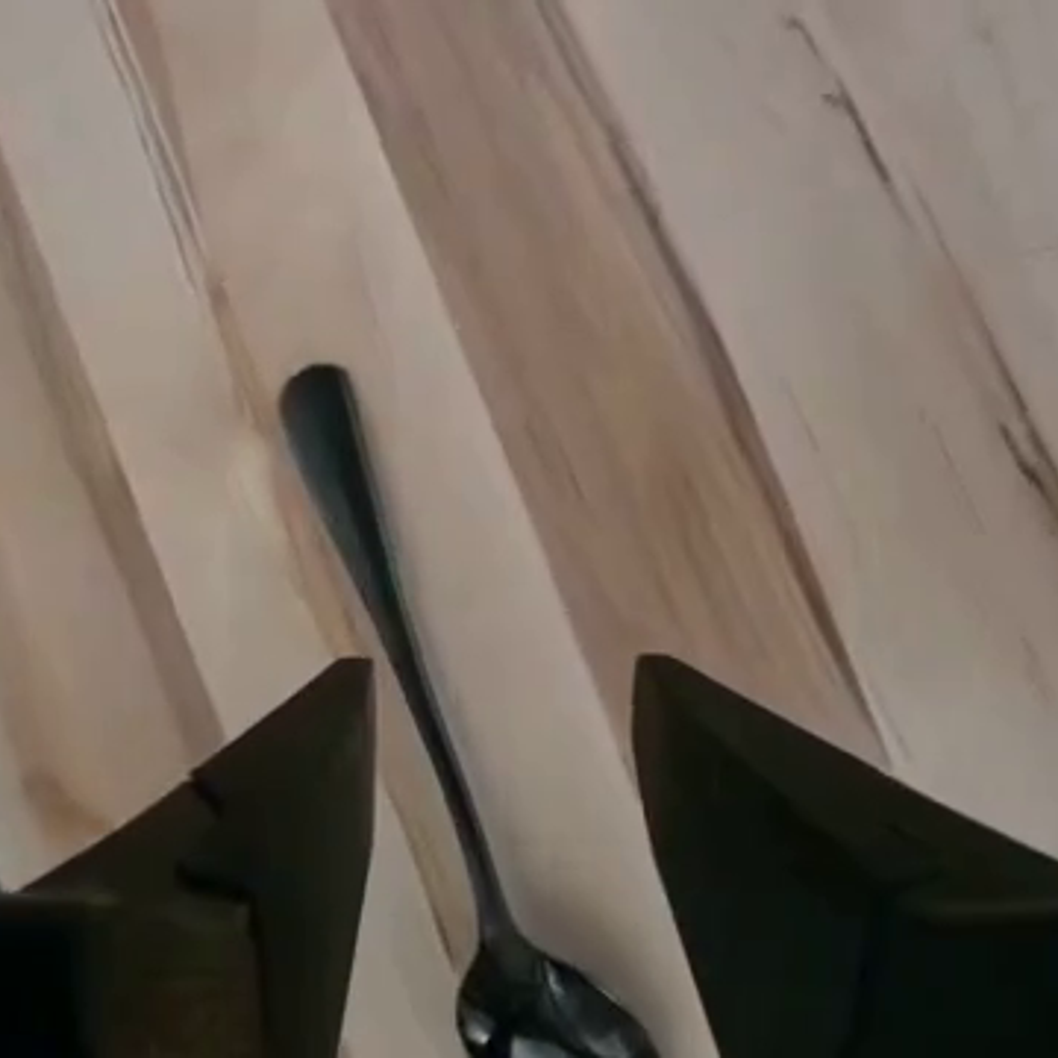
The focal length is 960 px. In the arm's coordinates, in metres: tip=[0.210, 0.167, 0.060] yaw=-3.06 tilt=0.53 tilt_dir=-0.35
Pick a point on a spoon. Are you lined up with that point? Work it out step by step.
Spoon: pixel (412, 680)
Going straight down, the gripper lands at: (683, 583)
Gap right in the image ≈ -0.054 m
Gap up in the image ≈ -0.026 m
Image right, in the arm's axes = (cos(yaw), sin(yaw)) = (cos(-3.06), sin(-3.06)) = (-0.997, -0.082)
Image up, in the arm's axes = (-sin(yaw), cos(yaw)) = (0.082, -0.997)
Move = gap right × image right + gap up × image up = -0.054 × (-0.997, -0.082) + (-0.026) × (0.082, -0.997) = (0.052, 0.030) m
Target = tip + move = (0.210, 0.167) + (0.052, 0.030) = (0.262, 0.197) m
Distance to move = √(0.052² + 0.030²) = 0.060 m
Lined up (within 0.02 m)? 0.060 ≥ 0.02, so no
